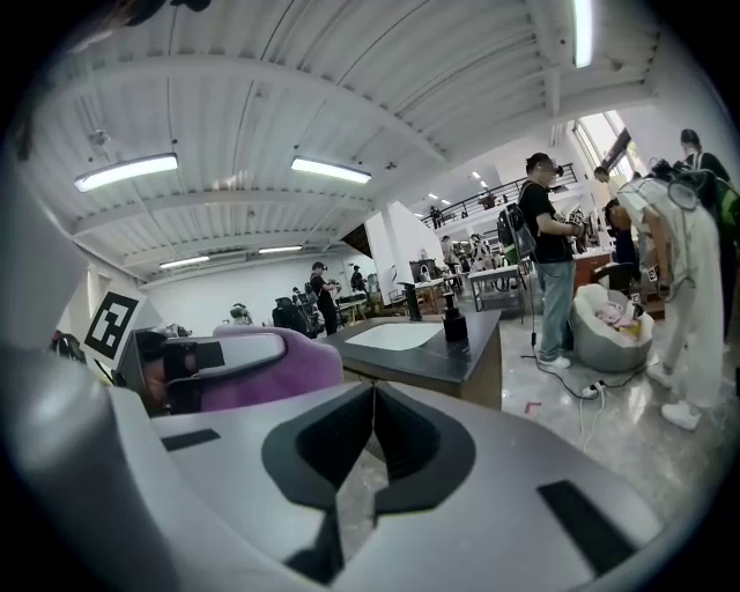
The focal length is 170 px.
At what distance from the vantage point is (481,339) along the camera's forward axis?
0.458 m

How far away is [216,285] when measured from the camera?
12.832ft

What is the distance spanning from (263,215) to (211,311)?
315.0cm

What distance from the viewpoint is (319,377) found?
16.0cm

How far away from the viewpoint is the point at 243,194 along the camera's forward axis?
2.117 meters

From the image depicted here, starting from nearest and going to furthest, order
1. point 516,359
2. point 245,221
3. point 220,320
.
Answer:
point 516,359 < point 245,221 < point 220,320

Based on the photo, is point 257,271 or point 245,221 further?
point 257,271

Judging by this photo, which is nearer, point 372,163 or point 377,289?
point 372,163

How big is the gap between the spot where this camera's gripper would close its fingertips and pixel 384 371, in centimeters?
41.0

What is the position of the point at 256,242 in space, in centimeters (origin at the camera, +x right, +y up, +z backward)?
(-289.7, 134.5, -371.1)

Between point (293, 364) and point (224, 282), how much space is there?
569.3cm

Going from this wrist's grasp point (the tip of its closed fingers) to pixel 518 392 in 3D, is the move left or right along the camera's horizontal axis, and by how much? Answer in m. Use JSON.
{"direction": "right", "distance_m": 1.071}

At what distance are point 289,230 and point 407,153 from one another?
338.4 cm

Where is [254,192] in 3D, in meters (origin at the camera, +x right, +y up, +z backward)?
(-1.910, 1.676, -2.235)

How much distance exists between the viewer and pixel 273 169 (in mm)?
1943

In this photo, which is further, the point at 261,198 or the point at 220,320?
the point at 220,320

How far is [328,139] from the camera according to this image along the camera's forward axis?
5.683ft

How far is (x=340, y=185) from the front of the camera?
2893mm

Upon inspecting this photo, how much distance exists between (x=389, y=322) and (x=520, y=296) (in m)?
2.270

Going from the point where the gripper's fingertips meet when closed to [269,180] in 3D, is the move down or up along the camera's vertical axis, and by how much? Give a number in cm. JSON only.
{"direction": "up", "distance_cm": 183.1}

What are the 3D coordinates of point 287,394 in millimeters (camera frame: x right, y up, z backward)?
(-81, -91, -140)

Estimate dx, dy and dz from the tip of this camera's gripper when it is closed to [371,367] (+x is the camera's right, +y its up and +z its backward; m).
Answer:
(-0.001, -0.165, -0.415)

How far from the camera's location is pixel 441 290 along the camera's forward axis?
135.08 inches

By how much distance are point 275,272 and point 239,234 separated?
158.1 cm

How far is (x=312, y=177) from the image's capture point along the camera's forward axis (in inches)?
96.12

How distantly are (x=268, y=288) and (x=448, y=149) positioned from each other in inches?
213.18

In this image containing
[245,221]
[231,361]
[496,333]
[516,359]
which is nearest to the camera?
[231,361]
